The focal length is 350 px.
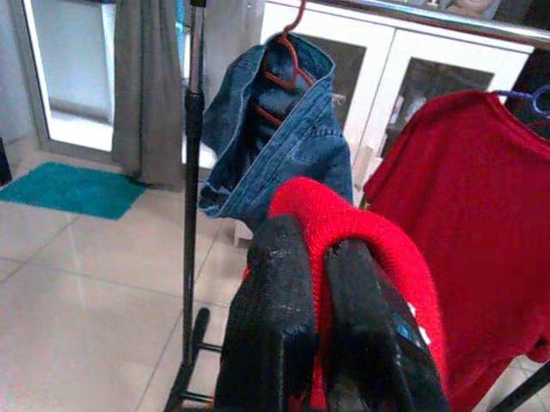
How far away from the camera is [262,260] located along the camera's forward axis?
6.8 cm

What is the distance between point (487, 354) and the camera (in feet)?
2.023

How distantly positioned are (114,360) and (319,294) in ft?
3.319

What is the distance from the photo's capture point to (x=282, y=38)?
0.499 m

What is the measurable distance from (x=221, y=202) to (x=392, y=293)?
45.8 centimetres

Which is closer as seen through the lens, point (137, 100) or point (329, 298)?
point (329, 298)

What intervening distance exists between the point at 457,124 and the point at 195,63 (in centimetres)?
44.7

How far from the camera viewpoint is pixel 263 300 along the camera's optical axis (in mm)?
61

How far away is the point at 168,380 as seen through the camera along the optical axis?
88.2 cm

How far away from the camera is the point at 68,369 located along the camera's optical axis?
0.866 m

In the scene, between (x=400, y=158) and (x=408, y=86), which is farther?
(x=408, y=86)

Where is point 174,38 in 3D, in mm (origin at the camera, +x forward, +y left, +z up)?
(1233, 372, 600)

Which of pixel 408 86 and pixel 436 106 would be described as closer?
pixel 436 106

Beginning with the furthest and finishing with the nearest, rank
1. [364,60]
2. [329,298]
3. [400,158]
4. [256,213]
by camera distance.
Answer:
1. [364,60]
2. [400,158]
3. [256,213]
4. [329,298]

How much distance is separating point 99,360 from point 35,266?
426 millimetres

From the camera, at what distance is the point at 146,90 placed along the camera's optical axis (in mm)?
1300

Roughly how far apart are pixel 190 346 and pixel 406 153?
67.7 centimetres

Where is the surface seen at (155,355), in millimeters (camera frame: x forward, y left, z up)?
(930, 333, -401)

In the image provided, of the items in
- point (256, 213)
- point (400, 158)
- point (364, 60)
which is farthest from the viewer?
point (364, 60)

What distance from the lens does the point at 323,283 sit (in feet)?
0.231

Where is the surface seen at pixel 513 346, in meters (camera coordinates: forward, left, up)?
(0.573, -0.387, -0.231)

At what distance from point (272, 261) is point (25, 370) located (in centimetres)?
107.0

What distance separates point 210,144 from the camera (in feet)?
2.182
